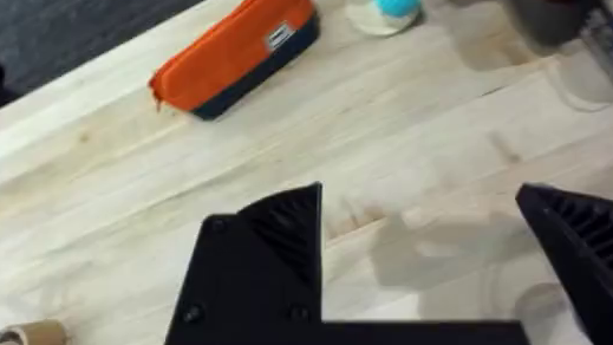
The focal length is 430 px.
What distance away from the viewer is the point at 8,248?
0.664 metres

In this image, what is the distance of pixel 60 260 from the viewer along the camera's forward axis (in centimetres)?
63.1

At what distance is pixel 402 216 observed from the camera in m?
0.499

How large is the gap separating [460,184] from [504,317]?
148 millimetres

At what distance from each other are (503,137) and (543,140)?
0.137 ft

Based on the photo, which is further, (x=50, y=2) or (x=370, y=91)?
(x=50, y=2)

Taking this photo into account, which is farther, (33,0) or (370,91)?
(33,0)

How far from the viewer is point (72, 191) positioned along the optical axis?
65.1 centimetres

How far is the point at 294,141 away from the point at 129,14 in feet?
5.280

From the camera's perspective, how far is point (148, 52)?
667mm

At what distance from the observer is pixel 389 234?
19.66 inches

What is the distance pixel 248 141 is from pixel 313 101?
0.337ft

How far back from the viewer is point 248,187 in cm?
56.6

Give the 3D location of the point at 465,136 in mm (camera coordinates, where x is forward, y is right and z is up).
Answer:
(497, 187, 42)

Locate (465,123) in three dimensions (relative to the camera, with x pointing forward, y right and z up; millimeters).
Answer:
(500, 188, 58)

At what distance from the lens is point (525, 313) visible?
44.1 cm

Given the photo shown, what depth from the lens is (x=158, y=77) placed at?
54.5 cm

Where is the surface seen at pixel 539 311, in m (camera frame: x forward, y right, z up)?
(0.438, 0.242, -0.144)

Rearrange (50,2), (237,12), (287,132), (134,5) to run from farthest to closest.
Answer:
(50,2)
(134,5)
(287,132)
(237,12)

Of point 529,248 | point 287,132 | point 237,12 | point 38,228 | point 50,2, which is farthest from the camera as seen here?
point 50,2

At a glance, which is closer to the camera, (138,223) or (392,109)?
(392,109)

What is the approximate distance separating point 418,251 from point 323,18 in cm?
33.5

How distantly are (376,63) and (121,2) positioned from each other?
1.697 m
